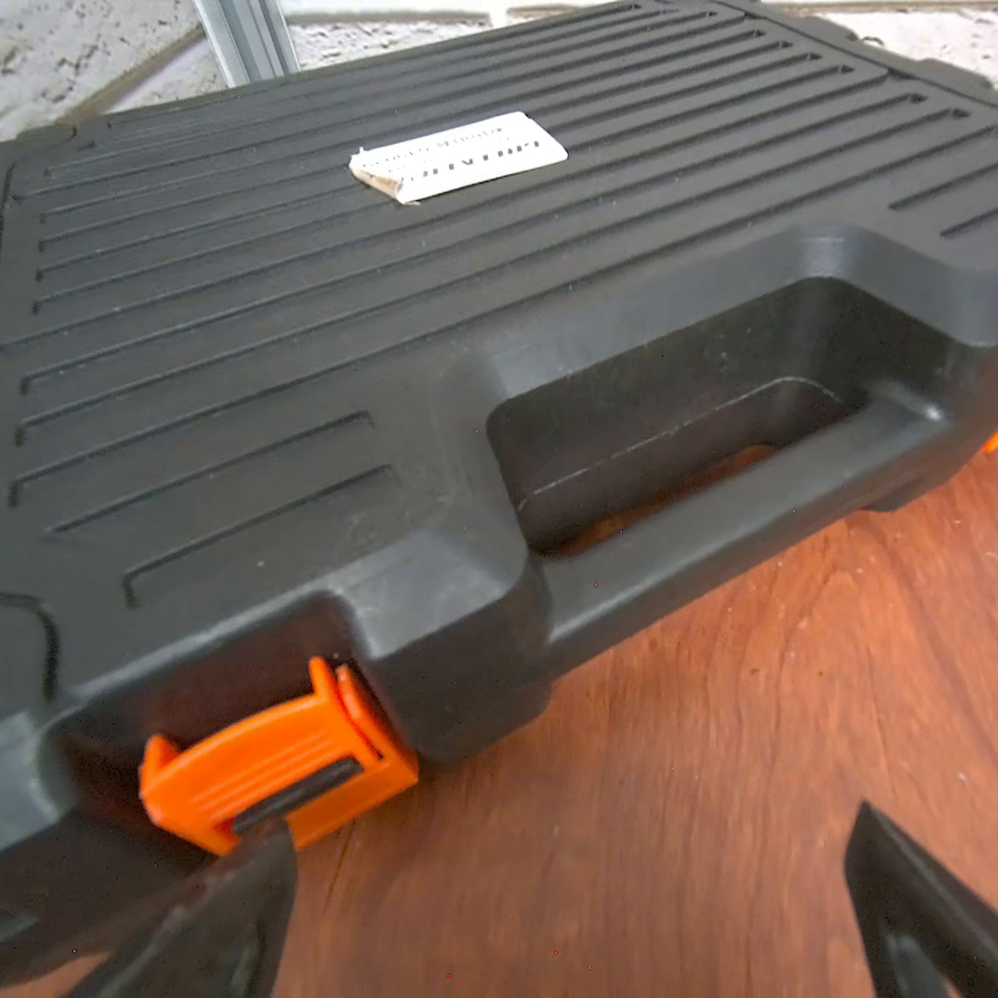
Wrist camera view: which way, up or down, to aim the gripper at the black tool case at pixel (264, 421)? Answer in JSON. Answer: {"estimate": "up"}
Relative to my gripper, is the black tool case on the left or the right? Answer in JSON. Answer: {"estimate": "left"}
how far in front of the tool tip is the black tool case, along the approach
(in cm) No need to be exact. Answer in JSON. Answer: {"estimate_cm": 5}
